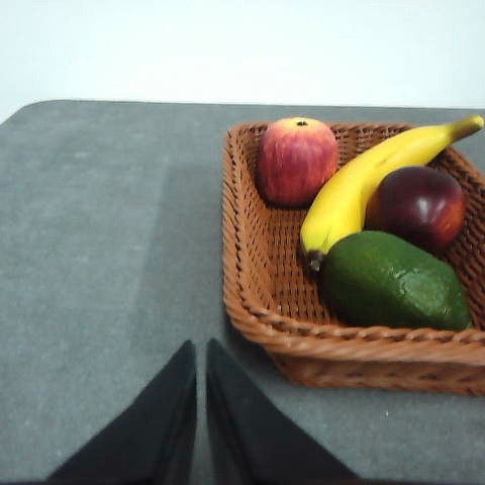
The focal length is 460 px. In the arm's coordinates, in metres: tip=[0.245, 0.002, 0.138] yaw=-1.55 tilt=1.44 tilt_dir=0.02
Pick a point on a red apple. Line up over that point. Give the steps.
Red apple: pixel (295, 161)
Going straight down, the gripper lands: below the picture
Offset right in the picture ≈ 0.078 m
Offset up in the picture ≈ 0.267 m
Picture right, in the arm's axes = (cos(yaw), sin(yaw)) = (cos(-1.55), sin(-1.55)) = (0.021, -1.000)
Picture up, in the arm's axes = (-sin(yaw), cos(yaw)) = (1.000, 0.021)
Move = offset right * picture right + offset up * picture up = 0.078 * (0.021, -1.000) + 0.267 * (1.000, 0.021) = (0.269, -0.072) m
Target = tip + move = (0.245, 0.002) + (0.269, -0.072) = (0.514, -0.070) m
Distance to move = sqrt(0.269^2 + (-0.072)^2) = 0.278 m
Lined up already (within 0.02 m)? 0.278 >= 0.02, so no
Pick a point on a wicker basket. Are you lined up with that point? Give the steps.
Wicker basket: pixel (247, 284)
Going straight down, the gripper lands: below the picture
Offset right in the picture ≈ 0.023 m
Offset up in the picture ≈ 0.104 m
Picture right, in the arm's axes = (cos(yaw), sin(yaw)) = (cos(-1.55), sin(-1.55)) = (0.021, -1.000)
Picture up, in the arm's axes = (-sin(yaw), cos(yaw)) = (1.000, 0.021)
Move = offset right * picture right + offset up * picture up = 0.023 * (0.021, -1.000) + 0.104 * (1.000, 0.021) = (0.104, -0.021) m
Target = tip + move = (0.245, 0.002) + (0.104, -0.021) = (0.349, -0.019) m
Distance to move = sqrt(0.104^2 + (-0.021)^2) = 0.106 m
Lined up (within 0.02 m)? 0.106 >= 0.02, so no
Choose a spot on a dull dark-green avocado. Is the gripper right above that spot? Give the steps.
Dull dark-green avocado: pixel (393, 282)
Going straight down, the gripper lands: below the picture
Offset right in the picture ≈ 0.105 m
Offset up in the picture ≈ 0.119 m
Picture right, in the arm's axes = (cos(yaw), sin(yaw)) = (cos(-1.55), sin(-1.55)) = (0.021, -1.000)
Picture up, in the arm's axes = (-sin(yaw), cos(yaw)) = (1.000, 0.021)
Move = offset right * picture right + offset up * picture up = 0.105 * (0.021, -1.000) + 0.119 * (1.000, 0.021) = (0.121, -0.103) m
Target = tip + move = (0.245, 0.002) + (0.121, -0.103) = (0.366, -0.101) m
Distance to move = sqrt(0.121^2 + (-0.103)^2) = 0.159 m
Lined up (within 0.02 m)? 0.159 >= 0.02, so no
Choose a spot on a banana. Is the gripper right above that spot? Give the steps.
Banana: pixel (366, 182)
Going straight down, the gripper lands: below the picture
Offset right in the picture ≈ 0.129 m
Offset up in the picture ≈ 0.243 m
Picture right, in the arm's axes = (cos(yaw), sin(yaw)) = (cos(-1.55), sin(-1.55)) = (0.021, -1.000)
Picture up, in the arm's axes = (-sin(yaw), cos(yaw)) = (1.000, 0.021)
Move = offset right * picture right + offset up * picture up = 0.129 * (0.021, -1.000) + 0.243 * (1.000, 0.021) = (0.246, -0.124) m
Target = tip + move = (0.245, 0.002) + (0.246, -0.124) = (0.491, -0.122) m
Distance to move = sqrt(0.246^2 + (-0.124)^2) = 0.275 m
Lined up (within 0.02 m)? 0.275 >= 0.02, so no
